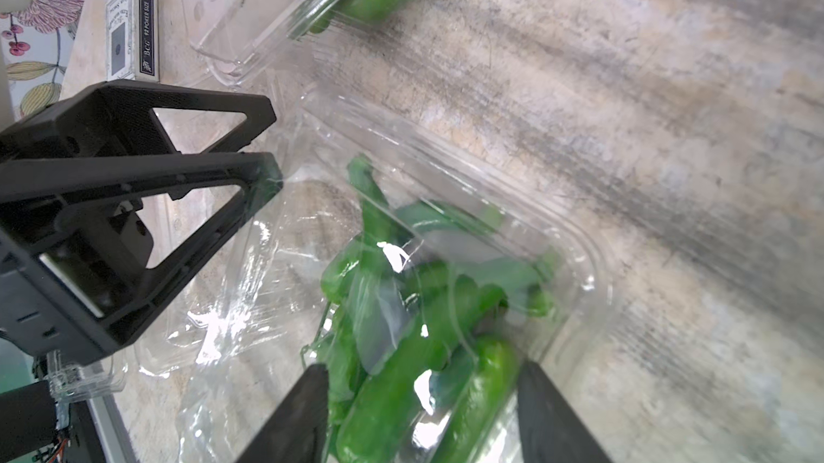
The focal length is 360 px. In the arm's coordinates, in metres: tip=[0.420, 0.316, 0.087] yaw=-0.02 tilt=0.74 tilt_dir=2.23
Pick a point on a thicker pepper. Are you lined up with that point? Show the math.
Thicker pepper: pixel (459, 432)
Going straight down, the gripper lands at: (469, 353)
Gap right in the image: about -0.003 m
Gap up in the image: about -0.023 m
Image right, in the arm's axes = (cos(yaw), sin(yaw)) = (cos(-0.02), sin(-0.02)) = (1.000, -0.020)
Image up, in the arm's axes = (-sin(yaw), cos(yaw)) = (0.020, 1.000)
Move = gap right * image right + gap up * image up = -0.003 * (1.000, -0.020) + (-0.023) * (0.020, 1.000) = (-0.003, -0.023) m
New position = tip + move = (0.420, 0.316) + (-0.003, -0.023) = (0.417, 0.293) m
Length of the move = sqrt((-0.003)^2 + (-0.023)^2) = 0.023 m
Lined up (within 0.02 m)? 0.023 >= 0.02, so no
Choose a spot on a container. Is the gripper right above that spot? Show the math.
Container: pixel (278, 326)
Going straight down, the gripper lands at: (469, 353)
Gap right in the image: about -0.150 m
Gap up in the image: about -0.023 m, ignoring height (the point only appears above the landing spot because of the viewpoint)
Image right, in the arm's axes = (cos(yaw), sin(yaw)) = (cos(-0.02), sin(-0.02)) = (1.000, -0.020)
Image up, in the arm's axes = (-sin(yaw), cos(yaw)) = (0.020, 1.000)
Move = gap right * image right + gap up * image up = -0.150 * (1.000, -0.020) + (-0.023) * (0.020, 1.000) = (-0.150, -0.020) m
New position = tip + move = (0.420, 0.316) + (-0.150, -0.020) = (0.270, 0.296) m
Length of the move = sqrt((-0.150)^2 + (-0.020)^2) = 0.151 m
Lined up (within 0.02 m)? 0.151 >= 0.02, so no
